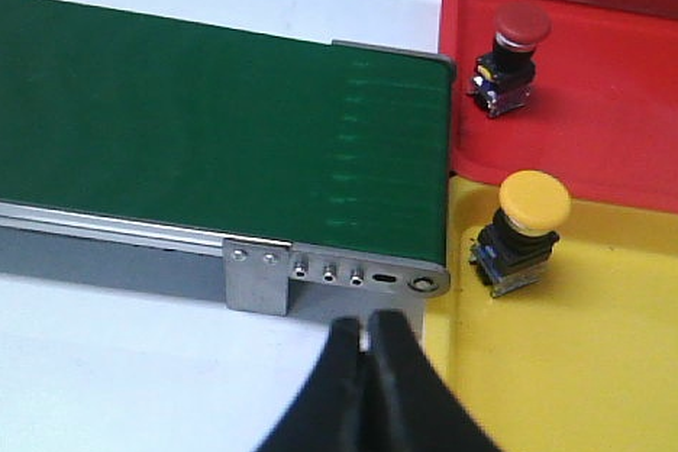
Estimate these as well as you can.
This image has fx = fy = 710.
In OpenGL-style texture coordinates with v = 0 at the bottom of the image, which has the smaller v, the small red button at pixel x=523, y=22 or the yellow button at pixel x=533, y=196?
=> the yellow button
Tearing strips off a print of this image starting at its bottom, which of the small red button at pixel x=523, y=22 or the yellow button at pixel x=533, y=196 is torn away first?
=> the yellow button
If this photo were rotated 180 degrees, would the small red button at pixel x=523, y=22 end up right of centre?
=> no
